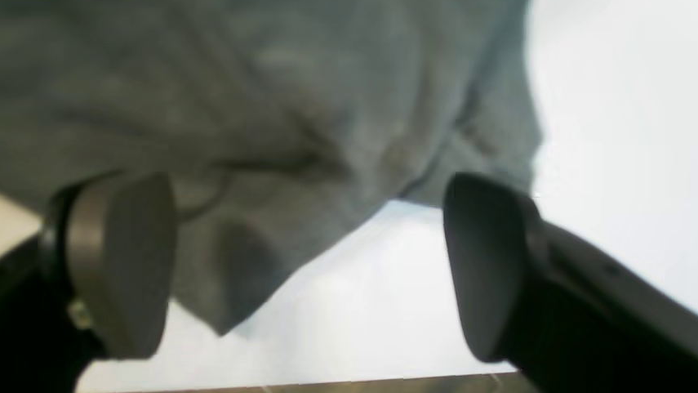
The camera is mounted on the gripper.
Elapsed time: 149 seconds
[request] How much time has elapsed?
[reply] 149 seconds
[request] Estimate the camera's range to the spot near column 170, row 85. In mm, please. Digits only.
[reply] 137
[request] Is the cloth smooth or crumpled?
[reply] Crumpled, with folds.
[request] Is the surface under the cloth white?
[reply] Yes, it's white.
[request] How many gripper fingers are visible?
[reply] Two gripper fingers are visible.
[request] Let me know the depth of the point at column 644, row 130. In mm, please. Digits only.
[reply] 234
